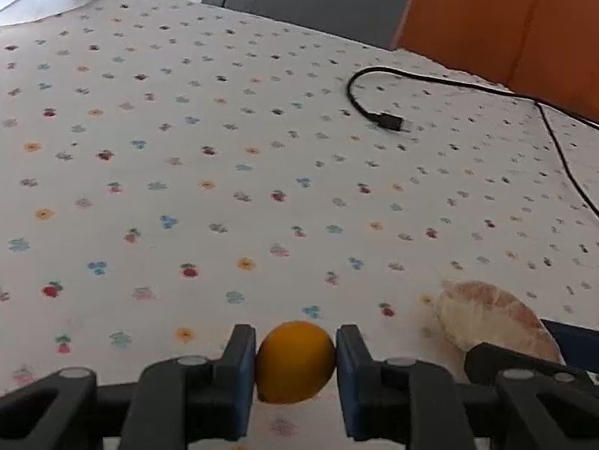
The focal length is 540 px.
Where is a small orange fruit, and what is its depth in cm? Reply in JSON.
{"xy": [295, 359], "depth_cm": 13.3}
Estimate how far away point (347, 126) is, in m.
0.354
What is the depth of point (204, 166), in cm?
26.8
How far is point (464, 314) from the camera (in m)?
0.214
